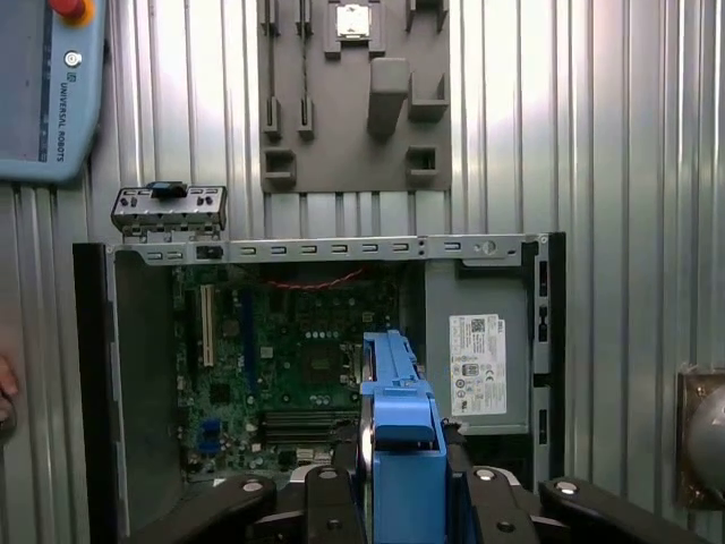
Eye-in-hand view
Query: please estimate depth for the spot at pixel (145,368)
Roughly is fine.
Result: 39 centimeters
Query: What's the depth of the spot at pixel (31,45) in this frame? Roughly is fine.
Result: 45 centimeters
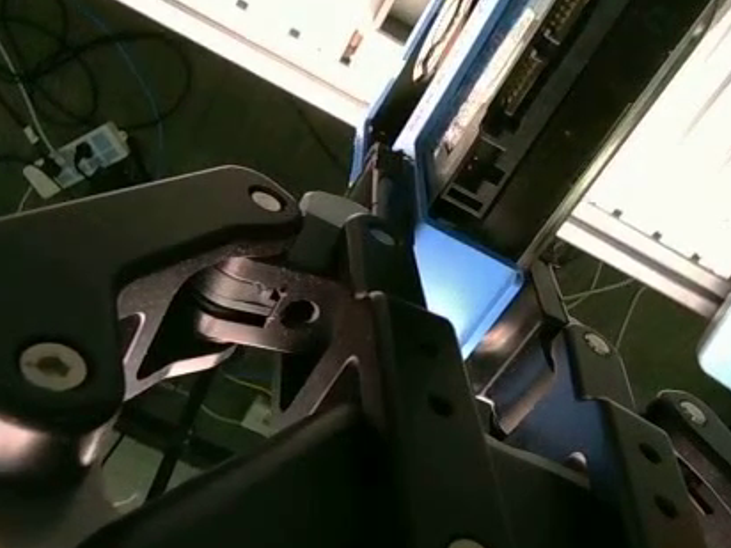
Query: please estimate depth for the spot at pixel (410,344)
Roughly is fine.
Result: 9 centimeters
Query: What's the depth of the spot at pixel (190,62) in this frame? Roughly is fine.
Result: 133 centimeters
